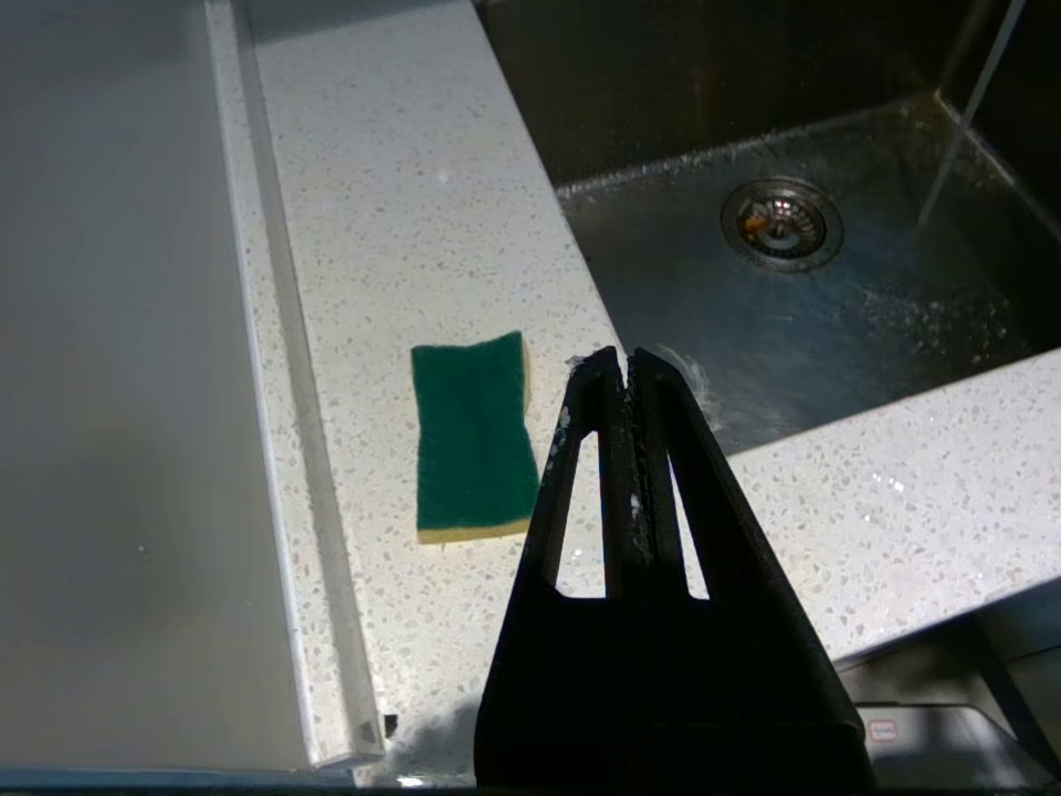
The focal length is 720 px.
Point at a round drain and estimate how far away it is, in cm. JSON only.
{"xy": [780, 219], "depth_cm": 71.0}
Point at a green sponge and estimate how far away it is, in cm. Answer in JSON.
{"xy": [476, 477], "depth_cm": 32.9}
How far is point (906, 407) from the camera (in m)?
0.356
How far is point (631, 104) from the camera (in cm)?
66.2
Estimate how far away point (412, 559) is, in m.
0.321
